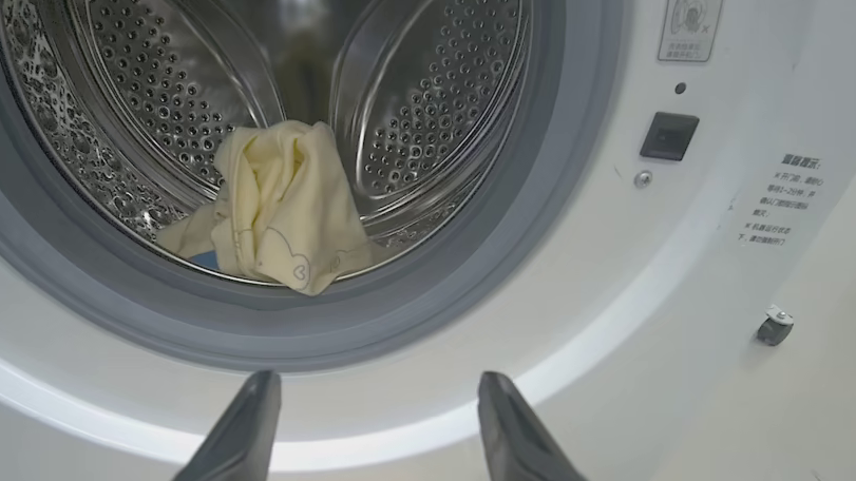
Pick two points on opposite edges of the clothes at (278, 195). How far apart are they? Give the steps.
Physical size ≈ 12.1 cm
Edge pixels: (257, 279), (298, 121)
Size in pixels = √((298 - 257)² + (279 - 121)²) = 163 px
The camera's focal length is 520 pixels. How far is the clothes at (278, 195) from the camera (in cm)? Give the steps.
Depth = focal length × physical size / size in pixels = 520 × 12.1 / 163 = 38.6 cm
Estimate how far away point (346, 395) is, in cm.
35.1
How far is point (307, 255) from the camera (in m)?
0.365
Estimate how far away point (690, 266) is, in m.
0.278
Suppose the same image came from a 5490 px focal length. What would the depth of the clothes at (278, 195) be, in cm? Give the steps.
Depth = focal length × physical size / size in pixels = 5490 × 12.1 / 163 = 407.5 cm
